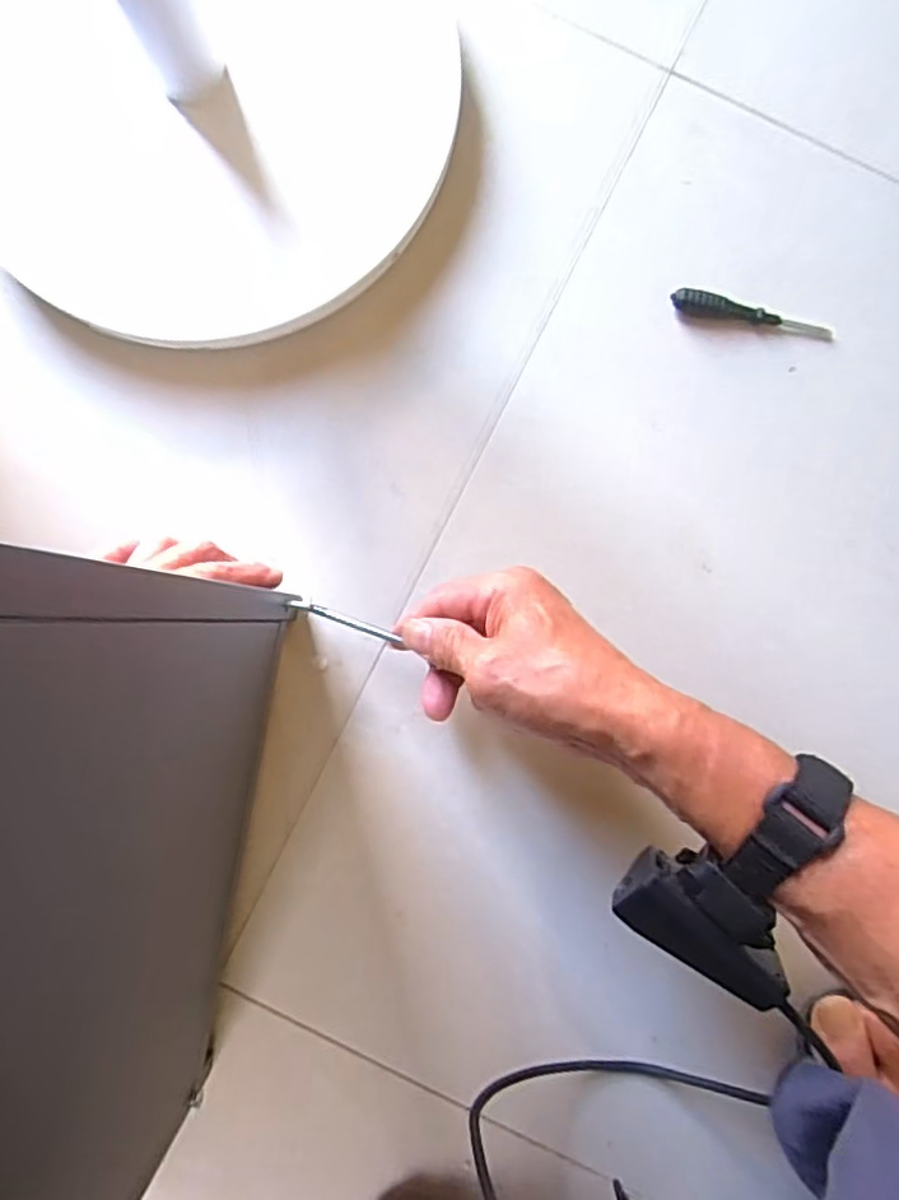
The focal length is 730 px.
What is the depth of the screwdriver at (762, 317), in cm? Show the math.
Edges: (672, 305), (831, 329)
Real size parallel to the image plane ~ 9.5 cm
Size in pixels = sqrt((831 - 672)**2 + (329 - 305)**2) = 161 px
Depth = focal length * real size / size in pixels = 730 * 9.5 / 161 = 43.1 cm
